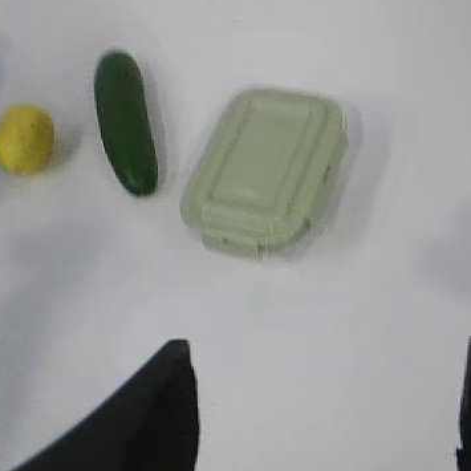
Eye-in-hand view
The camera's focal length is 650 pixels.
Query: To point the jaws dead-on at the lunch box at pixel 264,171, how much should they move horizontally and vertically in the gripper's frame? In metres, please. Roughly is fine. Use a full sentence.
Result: The sideways and vertical offset from the gripper's axis to the lunch box at pixel 264,171 is 0.04m left and 0.08m down.
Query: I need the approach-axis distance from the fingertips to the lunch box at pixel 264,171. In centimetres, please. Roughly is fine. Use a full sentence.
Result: The along-axis distance from the fingertips to the lunch box at pixel 264,171 works out to 37cm.
